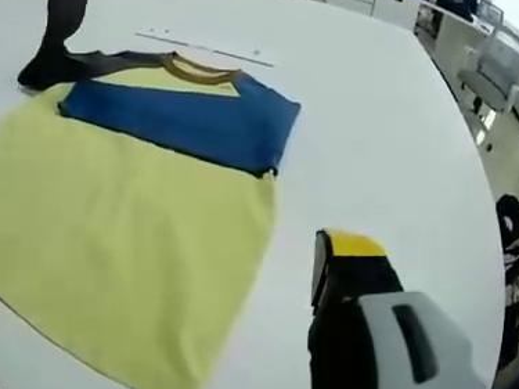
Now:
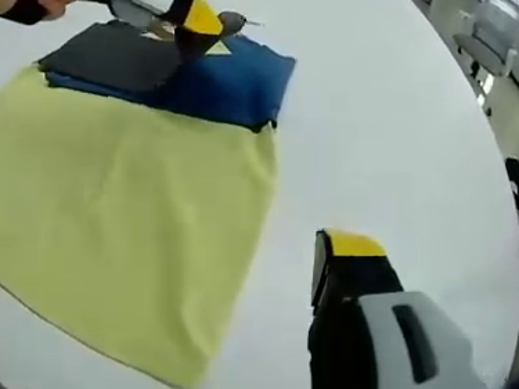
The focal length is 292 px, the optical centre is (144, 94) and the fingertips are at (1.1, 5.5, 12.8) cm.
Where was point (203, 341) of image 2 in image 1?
[198, 368]
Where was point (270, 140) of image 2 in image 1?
[271, 187]
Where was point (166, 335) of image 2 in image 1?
[164, 360]
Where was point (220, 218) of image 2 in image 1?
[219, 257]
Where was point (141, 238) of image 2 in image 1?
[143, 269]
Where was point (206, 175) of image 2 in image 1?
[208, 216]
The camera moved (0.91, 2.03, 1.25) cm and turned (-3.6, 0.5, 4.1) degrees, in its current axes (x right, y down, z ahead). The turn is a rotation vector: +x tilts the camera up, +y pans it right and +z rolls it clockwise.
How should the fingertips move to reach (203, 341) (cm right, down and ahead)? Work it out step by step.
Match in image 1: (198, 368)
Lens distortion: too large to triangulate
Depth by eye ≈ 13.2 cm
Right of the camera ≈ 3.7 cm
Down from the camera ≈ 15.6 cm
From the fingertips = (right, down, depth) - fingertips = (3.7, 15.6, 13.2) - (1.1, 5.5, 12.8) = (2.6, 10.1, 0.4) cm
Between the fingers? no
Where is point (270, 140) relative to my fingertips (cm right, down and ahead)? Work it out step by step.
Match in image 1: (271, 187)
Lens distortion: too large to triangulate
Depth by eye ≈ 25.5 cm
Right of the camera ≈ 11.9 cm
Down from the camera ≈ 4.3 cm
From the fingertips = (right, down, depth) - fingertips = (11.9, 4.3, 25.5) - (1.1, 5.5, 12.8) = (10.8, -1.2, 12.7) cm
Between the fingers? no
